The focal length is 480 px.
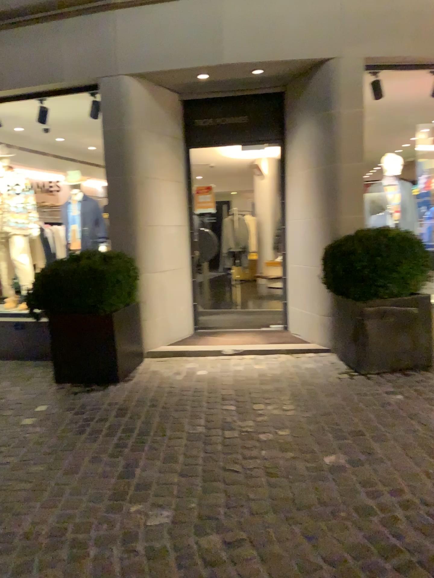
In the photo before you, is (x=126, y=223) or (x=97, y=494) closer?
(x=97, y=494)

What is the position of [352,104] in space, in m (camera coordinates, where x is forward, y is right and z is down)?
(4.23, 1.21, -1.58)

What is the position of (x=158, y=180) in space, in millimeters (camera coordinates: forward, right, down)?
(4961, -598, -1057)

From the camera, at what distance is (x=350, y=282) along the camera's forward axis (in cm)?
370

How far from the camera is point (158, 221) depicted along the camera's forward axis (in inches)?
194

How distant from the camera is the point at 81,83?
4.54 m

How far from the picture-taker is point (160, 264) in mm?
4945

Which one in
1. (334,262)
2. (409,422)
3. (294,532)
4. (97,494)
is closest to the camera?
(294,532)

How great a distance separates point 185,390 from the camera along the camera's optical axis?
12.1 feet

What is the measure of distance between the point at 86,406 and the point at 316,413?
5.39ft

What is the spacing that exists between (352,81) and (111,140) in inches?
88.5

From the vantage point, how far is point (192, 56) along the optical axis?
14.0 feet

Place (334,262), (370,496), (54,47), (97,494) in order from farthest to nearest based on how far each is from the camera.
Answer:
1. (54,47)
2. (334,262)
3. (97,494)
4. (370,496)

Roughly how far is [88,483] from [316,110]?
3.60 m

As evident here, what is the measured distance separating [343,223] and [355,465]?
2.47 metres

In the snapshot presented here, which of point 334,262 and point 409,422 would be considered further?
point 334,262

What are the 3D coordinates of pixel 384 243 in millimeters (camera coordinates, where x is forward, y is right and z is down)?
(3738, 1311, -303)

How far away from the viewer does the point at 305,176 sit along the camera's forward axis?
4.57m

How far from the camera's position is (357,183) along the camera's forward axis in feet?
14.2

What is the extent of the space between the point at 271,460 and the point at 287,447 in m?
0.17

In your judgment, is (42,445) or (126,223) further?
(126,223)

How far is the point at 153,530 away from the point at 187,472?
47 centimetres

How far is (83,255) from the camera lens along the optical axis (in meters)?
4.15
